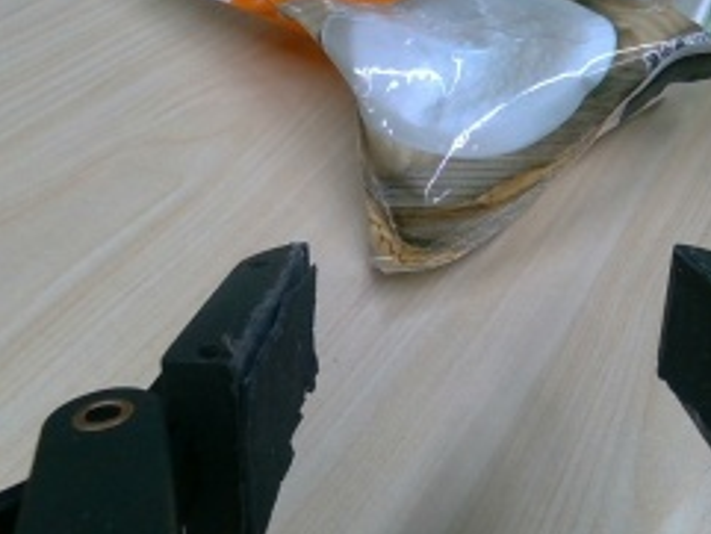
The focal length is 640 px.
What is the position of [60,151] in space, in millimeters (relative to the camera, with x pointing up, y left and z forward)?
(37, 94, 218)

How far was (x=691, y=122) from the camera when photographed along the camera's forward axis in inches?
8.68

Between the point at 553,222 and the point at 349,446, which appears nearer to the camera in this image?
the point at 349,446

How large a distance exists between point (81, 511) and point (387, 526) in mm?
96

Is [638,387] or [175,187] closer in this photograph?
[638,387]

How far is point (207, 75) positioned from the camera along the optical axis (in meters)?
0.24

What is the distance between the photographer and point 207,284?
0.18 m

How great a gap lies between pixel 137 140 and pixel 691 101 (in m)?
0.20

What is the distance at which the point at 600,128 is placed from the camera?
0.607 ft

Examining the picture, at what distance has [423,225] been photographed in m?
0.18

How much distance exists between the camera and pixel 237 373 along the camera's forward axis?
2.79 inches

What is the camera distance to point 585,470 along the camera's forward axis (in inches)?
5.77

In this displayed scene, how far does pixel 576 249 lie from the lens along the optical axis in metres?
0.19

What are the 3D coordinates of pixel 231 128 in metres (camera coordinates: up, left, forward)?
(0.047, 0.041, 0.223)

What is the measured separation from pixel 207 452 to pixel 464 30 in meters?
0.16

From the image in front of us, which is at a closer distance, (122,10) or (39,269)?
(39,269)

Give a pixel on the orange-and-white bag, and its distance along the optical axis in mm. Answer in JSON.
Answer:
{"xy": [473, 60], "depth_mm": 186}

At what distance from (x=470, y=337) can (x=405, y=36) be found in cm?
9.3
